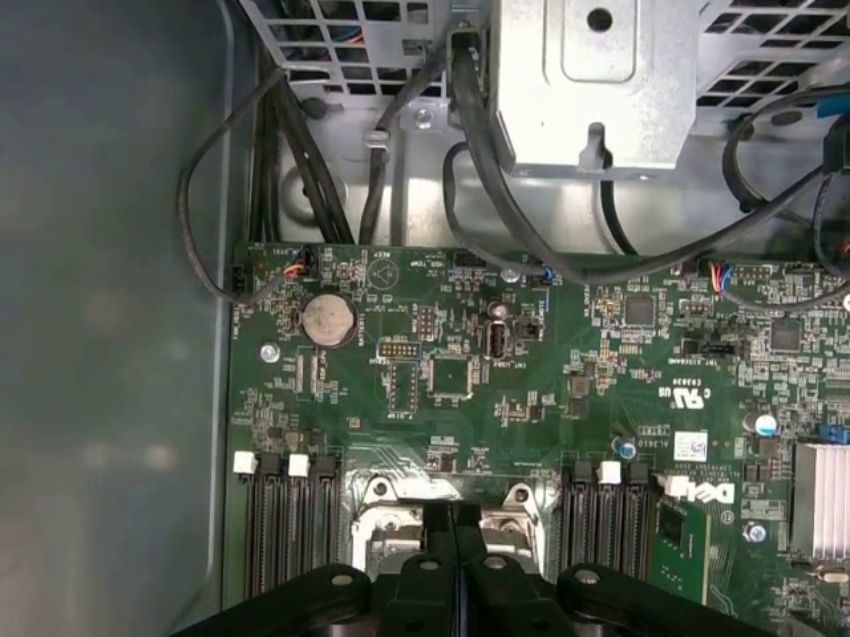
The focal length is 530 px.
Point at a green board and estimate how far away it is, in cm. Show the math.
Position in the image: (470, 381)
Endpoints: (230, 402), (791, 455)
Span in the image = √((791 - 230)² + (455 - 402)²) = 563 px
Real span ≈ 22.4 cm
Depth = focal length · real span / span in the image = 530 · 22.4 / 563 = 21.1 cm
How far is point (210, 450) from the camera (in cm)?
20.2
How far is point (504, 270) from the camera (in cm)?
20.7
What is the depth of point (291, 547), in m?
0.208
